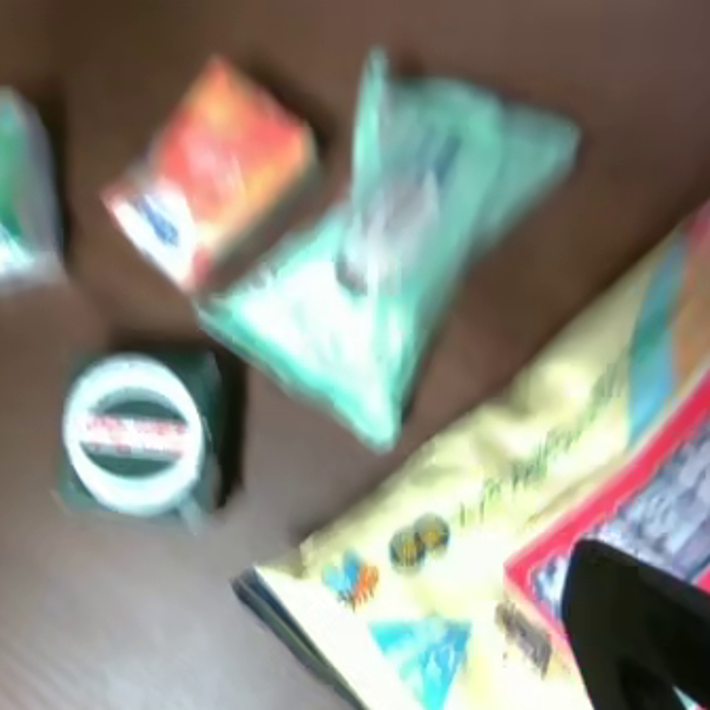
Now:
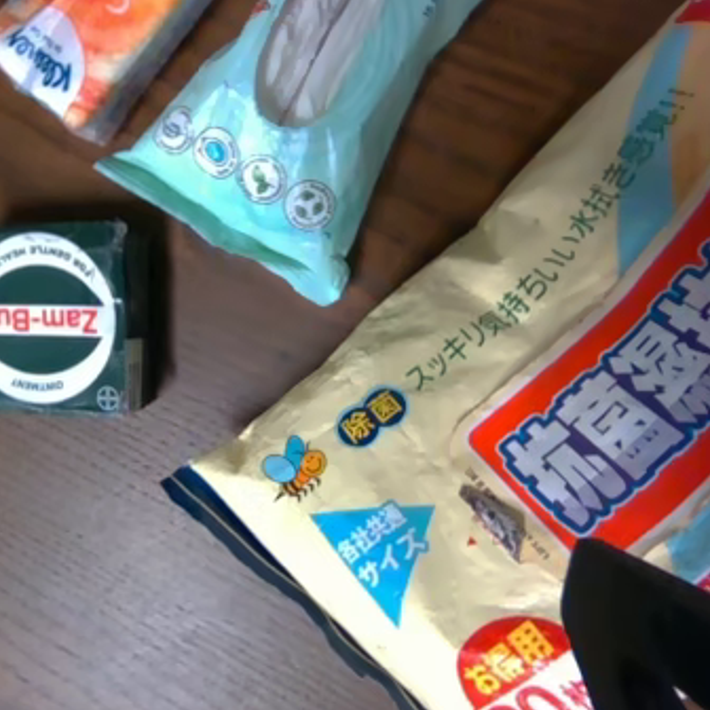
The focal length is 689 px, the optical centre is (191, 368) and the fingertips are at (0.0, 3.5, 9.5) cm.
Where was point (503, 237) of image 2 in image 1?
[534, 397]
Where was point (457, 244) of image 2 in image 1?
[492, 398]
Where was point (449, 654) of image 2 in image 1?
out of view
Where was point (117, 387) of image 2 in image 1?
[195, 497]
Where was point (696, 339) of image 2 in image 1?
[694, 496]
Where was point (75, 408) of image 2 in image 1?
[157, 513]
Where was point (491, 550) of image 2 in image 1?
[521, 665]
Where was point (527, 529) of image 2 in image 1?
[553, 648]
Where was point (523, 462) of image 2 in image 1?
[550, 590]
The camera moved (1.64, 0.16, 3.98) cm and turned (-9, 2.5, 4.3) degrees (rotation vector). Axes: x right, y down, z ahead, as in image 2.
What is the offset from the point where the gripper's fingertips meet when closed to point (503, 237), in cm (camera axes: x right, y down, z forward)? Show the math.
In image 1: (534, 397)
Lens distortion: small
Without the rotation = (534, 397) rotated by (9, -2.5, -4.3) degrees = (497, 265)
Disparity in y = 265 - 237 = 28 px
Pixels from centre = 265 - 368 = -103 px
Depth = (focal length * move down - pixels from centre * move ahead) / disparity = (689 * 0.16 - (-103) * 3.98) / 28 = (110.24 - (-409.94)) / 28 = 520.18 / 28 = 18.6 cm
Right of the camera = (x - centre x) * depth / focal length = (503 - 191) * 18.6 / 689 = 8.4 cm
Down from the camera = (y - centre y) * depth / focal length = (237 - 368) * 18.6 / 689 = -3.5 cm
From the fingertips = (right, down, depth) - fingertips = (8.4, -3.5, 18.6) - (0.0, 3.5, 9.5) = (8.4, -7.0, 9.1) cm
Is that point where the fingertips would close? no
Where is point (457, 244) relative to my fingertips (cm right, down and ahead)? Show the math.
In image 1: (492, 398)
Lens distortion: small
Without the rotation = (492, 398) rotated by (9, -2.5, -4.3) degrees = (456, 269)
Disparity in y = 269 - 244 = 25 px
Pixels from centre = 269 - 368 = -99 px
Depth = (focal length * move down - pixels from centre * move ahead) / disparity = (689 * 0.16 - (-99) * 3.98) / 25 = (110.24 - (-394.02)) / 25 = 504.26 / 25 = 20.2 cm
Right of the camera = (x - centre x) * depth / focal length = (457 - 191) * 20.2 / 689 = 7.8 cm
Down from the camera = (y - centre y) * depth / focal length = (244 - 368) * 20.2 / 689 = -3.6 cm
From the fingertips = (right, down, depth) - fingertips = (7.8, -3.6, 20.2) - (0.0, 3.5, 9.5) = (7.8, -7.1, 10.7) cm
Is that point where the fingertips would close? no
